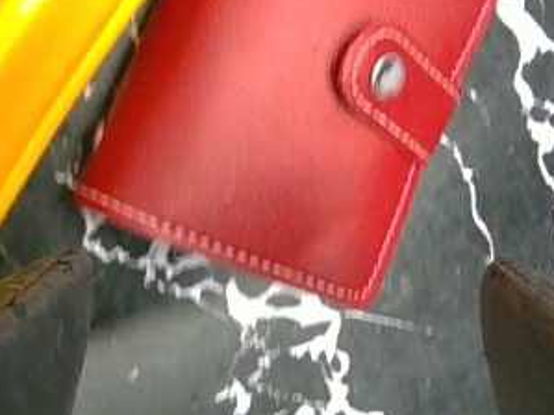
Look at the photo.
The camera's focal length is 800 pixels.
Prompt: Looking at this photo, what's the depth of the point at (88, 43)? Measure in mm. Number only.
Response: 152

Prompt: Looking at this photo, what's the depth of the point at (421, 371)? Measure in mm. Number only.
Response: 236

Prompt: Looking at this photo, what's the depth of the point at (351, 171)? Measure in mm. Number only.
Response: 184

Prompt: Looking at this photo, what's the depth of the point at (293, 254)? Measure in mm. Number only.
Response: 182

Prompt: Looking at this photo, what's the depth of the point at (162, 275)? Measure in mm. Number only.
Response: 203

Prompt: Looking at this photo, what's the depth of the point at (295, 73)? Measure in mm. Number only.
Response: 175

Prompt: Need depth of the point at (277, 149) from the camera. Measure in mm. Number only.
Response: 177

